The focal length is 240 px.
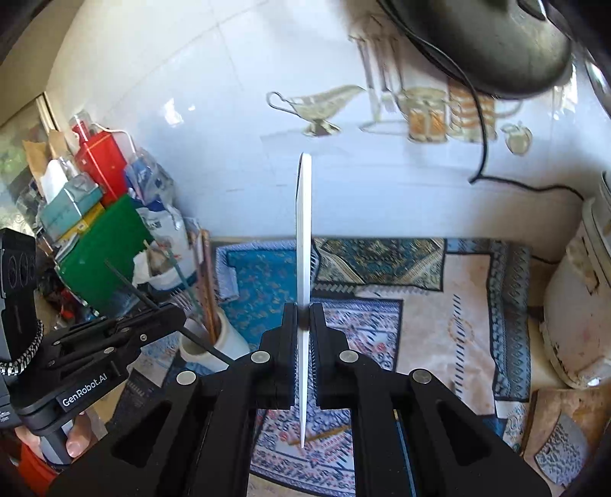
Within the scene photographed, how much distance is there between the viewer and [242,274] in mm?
519

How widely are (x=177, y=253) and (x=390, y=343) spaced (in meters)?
0.433

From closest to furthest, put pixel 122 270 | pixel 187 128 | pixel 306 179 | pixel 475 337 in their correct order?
pixel 306 179, pixel 475 337, pixel 187 128, pixel 122 270

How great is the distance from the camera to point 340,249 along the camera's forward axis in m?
0.435

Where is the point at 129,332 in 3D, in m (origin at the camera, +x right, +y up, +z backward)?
(-0.107, -0.050, -0.115)

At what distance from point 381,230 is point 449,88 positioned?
26.0 centimetres

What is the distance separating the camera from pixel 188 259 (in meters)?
0.459

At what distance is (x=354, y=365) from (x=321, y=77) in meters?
0.307

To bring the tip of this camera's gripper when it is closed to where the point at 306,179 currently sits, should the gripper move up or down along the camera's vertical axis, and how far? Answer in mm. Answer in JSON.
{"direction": "up", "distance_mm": 68}

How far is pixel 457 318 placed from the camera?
0.311 meters

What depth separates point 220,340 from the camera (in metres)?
0.303

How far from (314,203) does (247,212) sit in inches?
6.00

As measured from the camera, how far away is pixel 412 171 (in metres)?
0.290

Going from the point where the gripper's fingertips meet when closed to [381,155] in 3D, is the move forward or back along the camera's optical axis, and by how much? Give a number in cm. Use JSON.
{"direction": "forward", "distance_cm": 16.3}

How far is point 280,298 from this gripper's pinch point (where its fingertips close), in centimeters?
32.2

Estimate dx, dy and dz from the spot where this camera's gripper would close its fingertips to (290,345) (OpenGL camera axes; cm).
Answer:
(-0.4, 0.2, 4.5)

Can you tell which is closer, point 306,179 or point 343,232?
point 306,179

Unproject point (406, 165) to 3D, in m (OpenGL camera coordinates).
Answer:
(0.151, 0.121, -0.288)

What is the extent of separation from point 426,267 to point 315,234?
0.221 m

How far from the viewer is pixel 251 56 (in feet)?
0.762

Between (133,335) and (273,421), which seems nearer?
(133,335)

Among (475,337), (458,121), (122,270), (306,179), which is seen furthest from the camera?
(122,270)

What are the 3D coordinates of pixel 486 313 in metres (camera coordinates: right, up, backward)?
(0.318, -0.103, -0.296)

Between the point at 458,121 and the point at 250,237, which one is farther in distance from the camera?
the point at 250,237

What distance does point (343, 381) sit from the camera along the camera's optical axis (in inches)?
2.76

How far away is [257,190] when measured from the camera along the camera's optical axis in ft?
1.379

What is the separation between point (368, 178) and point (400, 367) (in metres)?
0.283
